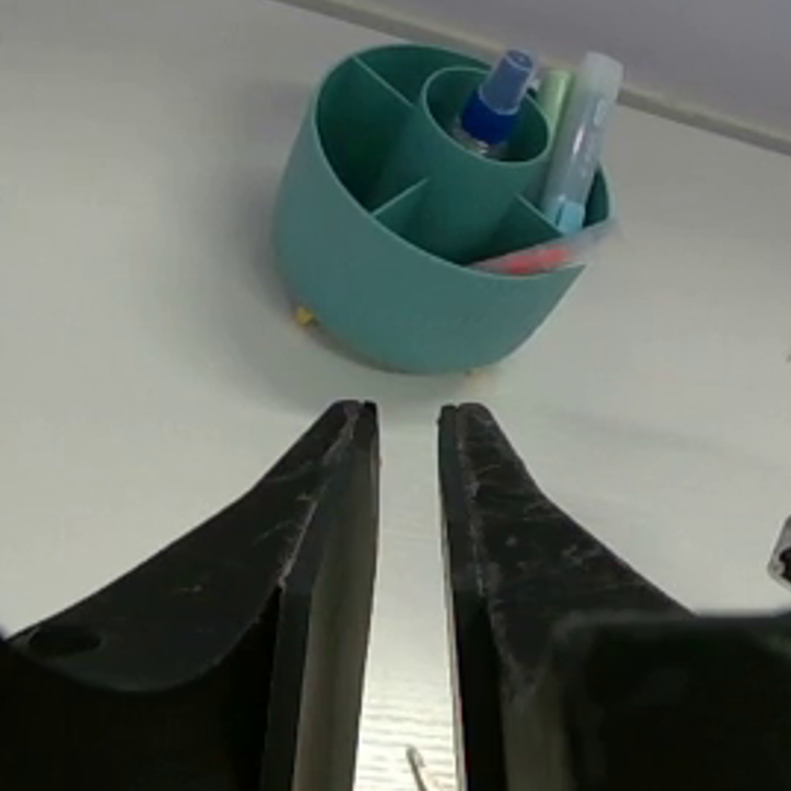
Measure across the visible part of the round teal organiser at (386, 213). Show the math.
Actual size ≈ 15.8 cm
Edges: (380, 49), (454, 370)
Size in pixels = √((454 - 380)² + (370 - 49)²) = 329 px
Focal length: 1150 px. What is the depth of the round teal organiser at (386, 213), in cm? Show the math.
Depth = focal length · actual size / size in pixels = 1150 · 15.8 / 329 = 55.2 cm
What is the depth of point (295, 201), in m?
0.522
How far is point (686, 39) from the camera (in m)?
0.779
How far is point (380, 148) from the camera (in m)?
0.546
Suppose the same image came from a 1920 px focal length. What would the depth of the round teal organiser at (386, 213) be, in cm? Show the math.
Depth = focal length · actual size / size in pixels = 1920 · 15.8 / 329 = 92.2 cm
